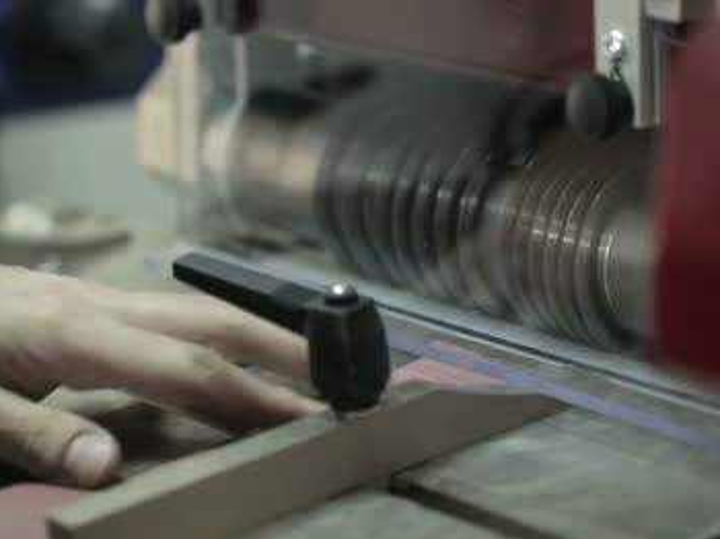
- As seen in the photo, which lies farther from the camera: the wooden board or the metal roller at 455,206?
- the metal roller
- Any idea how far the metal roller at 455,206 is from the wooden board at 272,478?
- 0.8 ft
